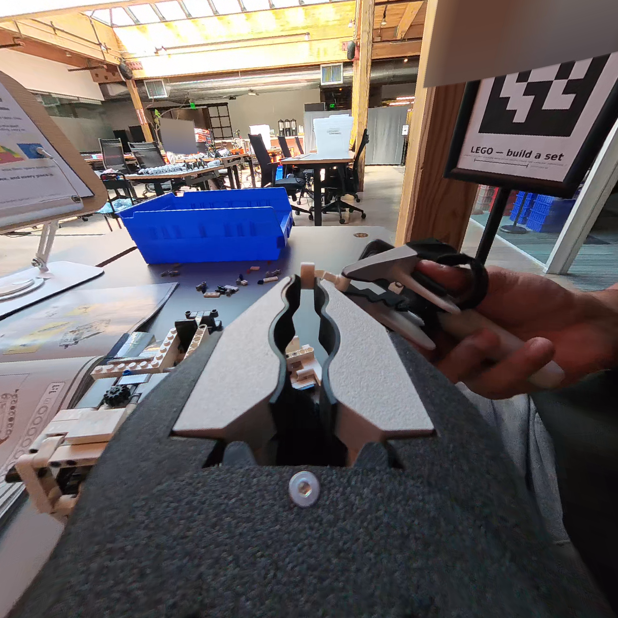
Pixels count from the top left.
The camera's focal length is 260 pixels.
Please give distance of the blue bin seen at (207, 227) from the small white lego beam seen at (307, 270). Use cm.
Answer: approximately 39.2 centimeters
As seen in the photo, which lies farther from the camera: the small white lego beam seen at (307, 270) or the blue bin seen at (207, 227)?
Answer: the blue bin
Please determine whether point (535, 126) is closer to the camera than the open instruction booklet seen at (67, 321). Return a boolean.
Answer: false
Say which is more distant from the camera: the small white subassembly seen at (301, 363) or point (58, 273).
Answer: point (58, 273)
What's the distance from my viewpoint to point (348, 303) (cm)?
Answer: approximately 11.3 centimeters
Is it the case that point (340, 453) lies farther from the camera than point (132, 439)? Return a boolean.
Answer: true
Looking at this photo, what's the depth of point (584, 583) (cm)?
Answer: approximately 21.1 centimeters
